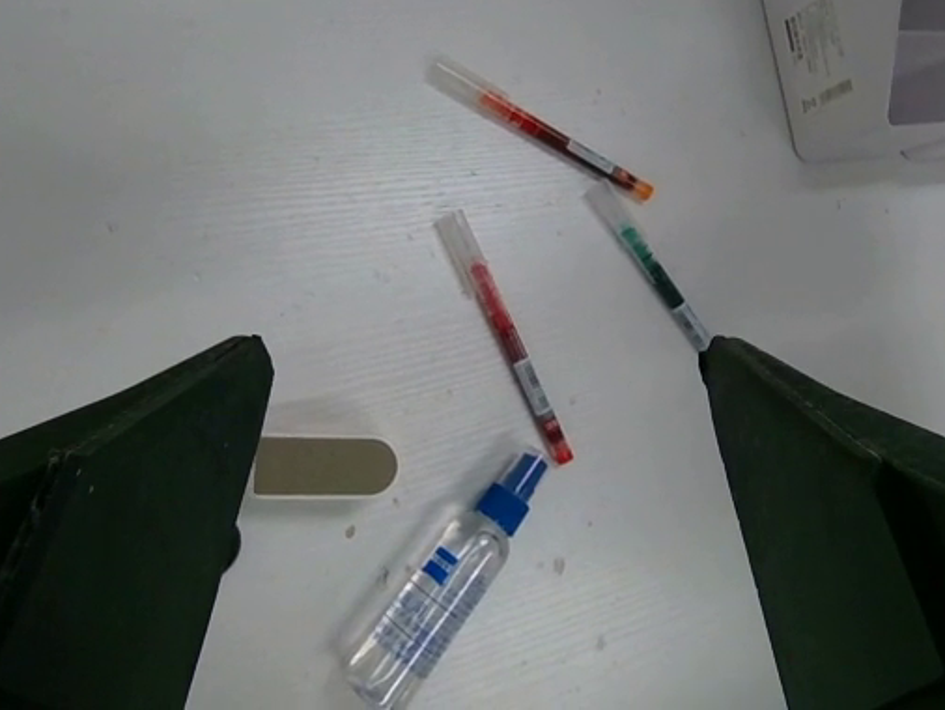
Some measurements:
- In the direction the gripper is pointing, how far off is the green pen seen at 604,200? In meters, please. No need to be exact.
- 0.21 meters
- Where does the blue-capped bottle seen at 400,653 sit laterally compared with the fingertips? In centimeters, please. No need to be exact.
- left by 4 centimeters
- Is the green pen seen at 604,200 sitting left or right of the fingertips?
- right
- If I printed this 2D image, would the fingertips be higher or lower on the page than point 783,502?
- higher
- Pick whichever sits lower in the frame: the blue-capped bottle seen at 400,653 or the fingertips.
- the blue-capped bottle seen at 400,653
